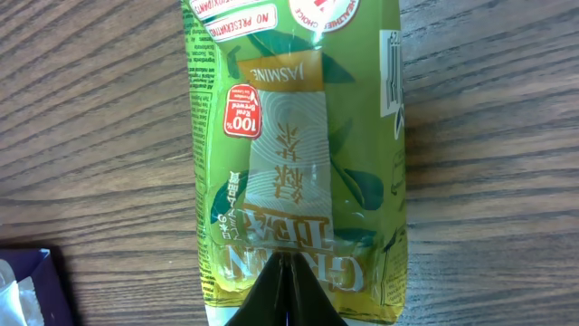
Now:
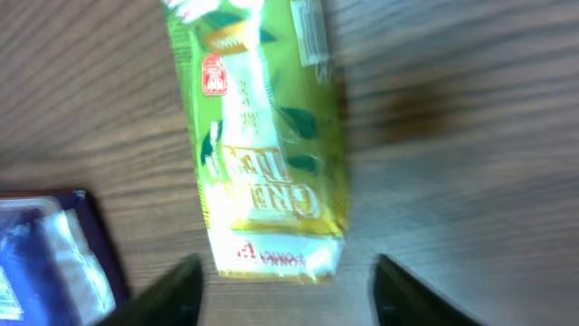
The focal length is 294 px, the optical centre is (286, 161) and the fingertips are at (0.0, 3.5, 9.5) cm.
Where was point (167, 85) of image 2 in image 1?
[176, 128]
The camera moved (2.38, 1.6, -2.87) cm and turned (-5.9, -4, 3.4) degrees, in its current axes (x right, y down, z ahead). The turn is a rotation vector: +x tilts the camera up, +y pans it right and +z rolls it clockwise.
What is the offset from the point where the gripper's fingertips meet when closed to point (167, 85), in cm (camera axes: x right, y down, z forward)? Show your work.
Same point in image 1: (176, 128)
Lens distortion: small
Corrected for the turn = (176, 128) rotated by (5.9, 4, -3.4) degrees = (195, 104)
Parallax in x = 195 - 167 = 28 px
Pixels from centre = 195 - 286 = -91 px
Depth = (focal length * move right - pixels from centre * move ahead) / parallax = (294 * 2.38 - (-91) * (-2.87)) / 28 = (699.72 - 261.17) / 28 = 438.55 / 28 = 15.7 cm
Right of the camera = (x - centre x) * depth / focal length = (167 - 286) * 15.7 / 294 = -6.4 cm
Down from the camera = (y - centre y) * depth / focal length = (85 - 161) * 15.7 / 294 = -4.1 cm
Offset = (right, down, depth) - fingertips = (-6.4, -4.1, 15.7) - (0.0, 3.5, 9.5) = (-6.4, -7.6, 6.2) cm
Between the fingers? no
